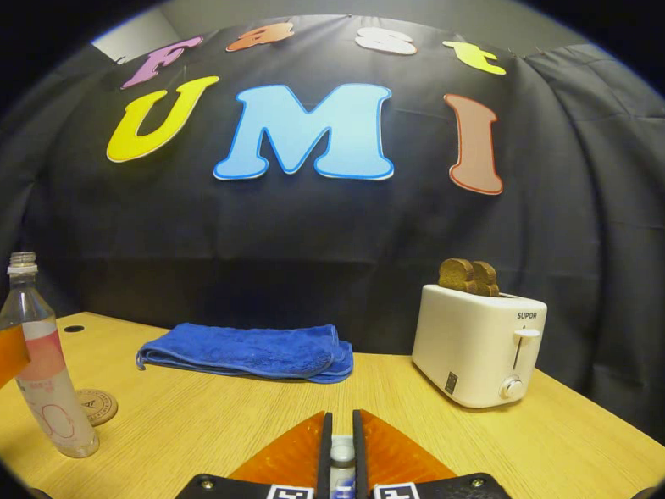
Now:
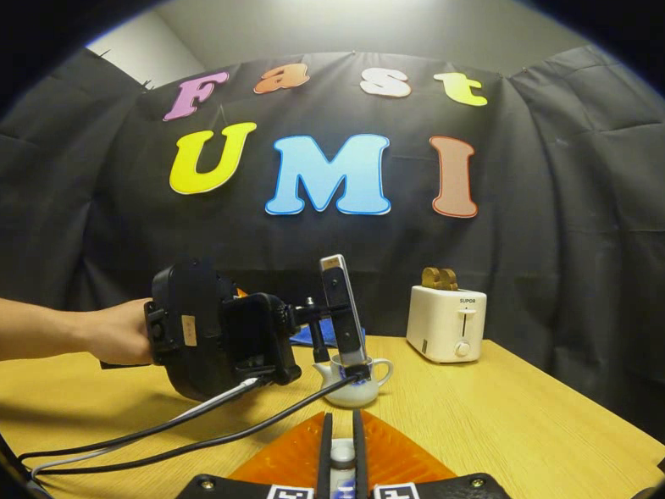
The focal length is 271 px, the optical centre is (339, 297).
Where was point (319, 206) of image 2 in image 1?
[290, 166]
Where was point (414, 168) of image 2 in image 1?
[424, 127]
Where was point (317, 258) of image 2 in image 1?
[283, 241]
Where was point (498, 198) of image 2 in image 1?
[525, 176]
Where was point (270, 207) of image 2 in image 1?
[220, 170]
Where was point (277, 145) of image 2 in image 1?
[241, 96]
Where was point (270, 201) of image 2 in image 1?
[221, 162]
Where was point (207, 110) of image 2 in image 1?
[169, 72]
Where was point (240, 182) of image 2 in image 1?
[186, 143]
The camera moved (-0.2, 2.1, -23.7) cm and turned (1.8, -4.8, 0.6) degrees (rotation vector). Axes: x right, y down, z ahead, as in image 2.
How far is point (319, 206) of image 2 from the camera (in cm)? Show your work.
Match in image 1: (290, 166)
Lens distortion: too large to triangulate
Depth: about 70.4 cm
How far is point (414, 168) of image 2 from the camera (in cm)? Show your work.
Match in image 1: (424, 127)
Lens distortion: too large to triangulate
Depth: about 68.8 cm
